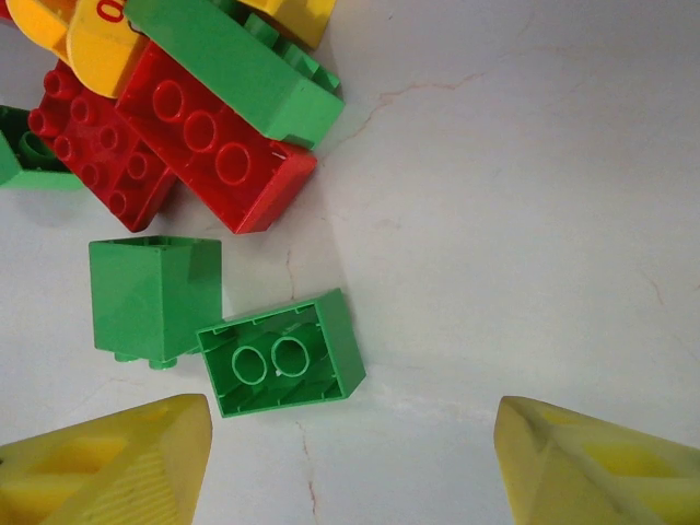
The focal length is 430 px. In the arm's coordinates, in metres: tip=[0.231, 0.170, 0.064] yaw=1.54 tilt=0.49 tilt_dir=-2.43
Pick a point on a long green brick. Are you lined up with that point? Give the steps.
Long green brick: at (273, 84)
Where the gripper would land: (406, 347)
Offset right in the image ≈ -0.029 m
Offset up in the image ≈ 0.078 m
Image right, in the arm's axes = (cos(yaw), sin(yaw)) = (cos(1.54), sin(1.54)) = (0.031, 1.000)
Image up, in the arm's axes = (-sin(yaw), cos(yaw)) = (-1.000, 0.031)
Move = offset right × image right + offset up × image up = -0.029 × (0.031, 1.000) + 0.078 × (-1.000, 0.031) = (-0.079, -0.027) m
Target = tip + move = (0.231, 0.170) + (-0.079, -0.027) = (0.152, 0.143) m
Length of the move = √((-0.079)² + (-0.027)²) = 0.083 m
Lined up (within 0.02 m)? 0.083 ≥ 0.02, so no
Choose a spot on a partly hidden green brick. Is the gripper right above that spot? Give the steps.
Partly hidden green brick: at (30, 166)
Where the gripper would land: (406, 347)
Offset right in the image ≈ -0.143 m
Offset up in the image ≈ 0.062 m
Image right, in the arm's axes = (cos(yaw), sin(yaw)) = (cos(1.54), sin(1.54)) = (0.031, 1.000)
Image up, in the arm's axes = (-sin(yaw), cos(yaw)) = (-1.000, 0.031)
Move = offset right × image right + offset up × image up = -0.143 × (0.031, 1.000) + 0.062 × (-1.000, 0.031) = (-0.066, -0.141) m
Target = tip + move = (0.231, 0.170) + (-0.066, -0.141) = (0.165, 0.029) m
Length of the move = √((-0.066)² + (-0.141)²) = 0.156 m
Lined up (within 0.02 m)? 0.156 ≥ 0.02, so no
